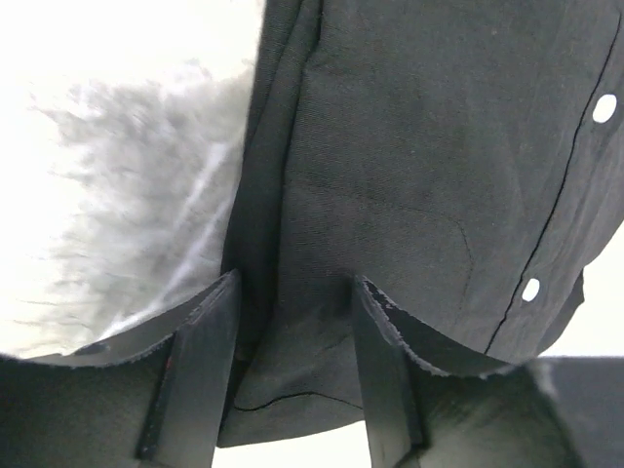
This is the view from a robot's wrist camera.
Question: Which object has the greater depth, point column 113, row 225 or point column 298, row 370?
Answer: Point column 298, row 370.

Question: which is deeper point column 80, row 138 or the black shirt at column 419, row 146
Answer: The black shirt at column 419, row 146.

Question: Would you say point column 488, row 153 lies more than 10 in from where the camera is?
Answer: Nope.

Question: Give the depth of point column 188, row 158 relative to the camera. Give it in inches.
Answer: Approximately 5.1 in.

